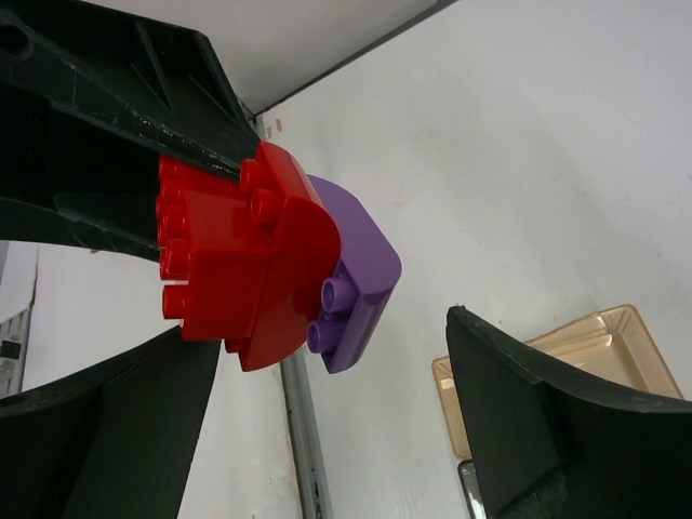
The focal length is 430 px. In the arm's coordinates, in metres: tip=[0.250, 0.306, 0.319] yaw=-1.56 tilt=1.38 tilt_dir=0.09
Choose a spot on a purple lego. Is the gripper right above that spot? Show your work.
Purple lego: at (351, 271)
Going straight down, the gripper lands at: (333, 317)
Offset right in the image ≈ 0.022 m
Offset up in the image ≈ -0.003 m
Image right, in the arm's axes = (cos(yaw), sin(yaw)) = (cos(-1.56), sin(-1.56)) = (0.011, -1.000)
Image up, in the arm's axes = (-sin(yaw), cos(yaw)) = (1.000, 0.011)
Move = offset right · image right + offset up · image up = 0.022 · (0.011, -1.000) + (-0.003) · (1.000, 0.011) = (-0.003, -0.022) m
Goal = tip + move = (0.250, 0.306) + (-0.003, -0.022) = (0.247, 0.284) m
Distance to move = √((-0.003)² + (-0.022)²) = 0.022 m
Lined up (within 0.02 m)? 0.022 ≥ 0.02, so no
